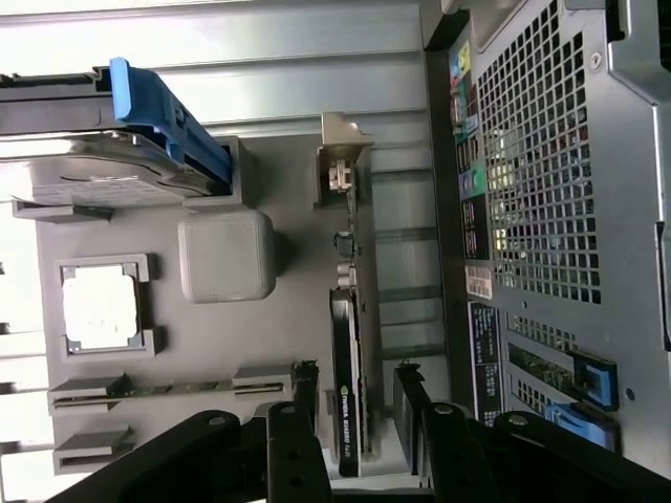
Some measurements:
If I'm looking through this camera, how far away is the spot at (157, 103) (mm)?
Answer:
120 mm
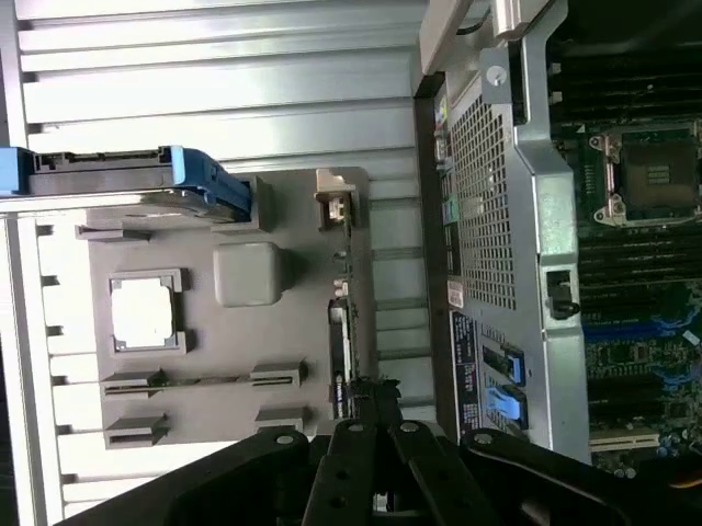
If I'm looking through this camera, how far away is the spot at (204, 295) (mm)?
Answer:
334 mm
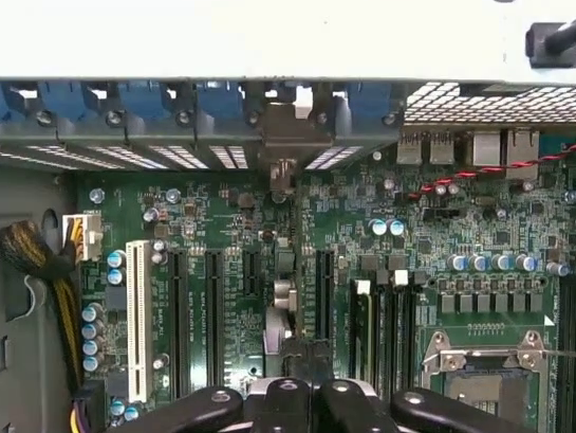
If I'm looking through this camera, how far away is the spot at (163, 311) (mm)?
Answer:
228 mm
